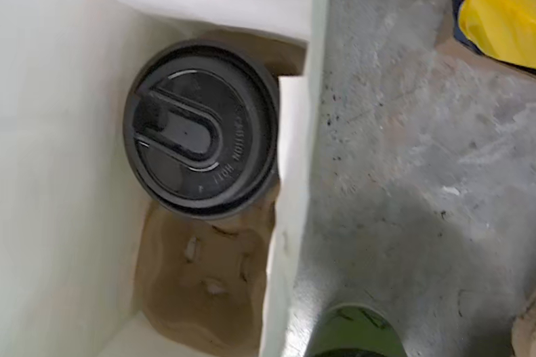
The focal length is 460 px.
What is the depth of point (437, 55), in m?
0.319
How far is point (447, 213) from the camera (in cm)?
32.4
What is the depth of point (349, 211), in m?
0.343
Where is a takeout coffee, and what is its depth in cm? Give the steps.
Pixel: (201, 129)
Edge pixels: (200, 43), (200, 218)
Size in pixels = 218 - 43 = 175 px
True size ≈ 8.3 cm
Distance = focal length × true size / size in pixels = 460 × 8.3 / 175 = 21.8 cm
